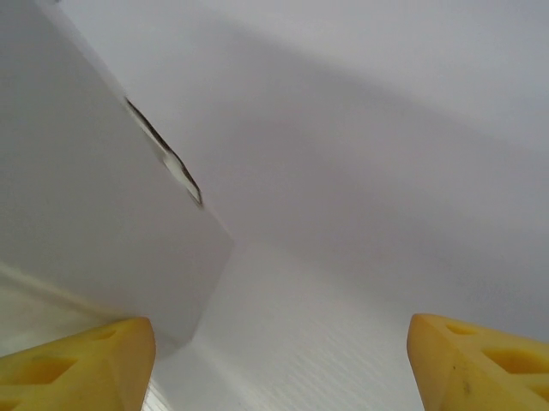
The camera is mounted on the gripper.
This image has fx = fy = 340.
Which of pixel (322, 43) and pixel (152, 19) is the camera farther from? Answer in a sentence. Pixel (152, 19) lies farther out.
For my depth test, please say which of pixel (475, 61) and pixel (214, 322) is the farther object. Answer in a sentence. Pixel (475, 61) is further away.
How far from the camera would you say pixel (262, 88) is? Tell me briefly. 35.6 centimetres or so.
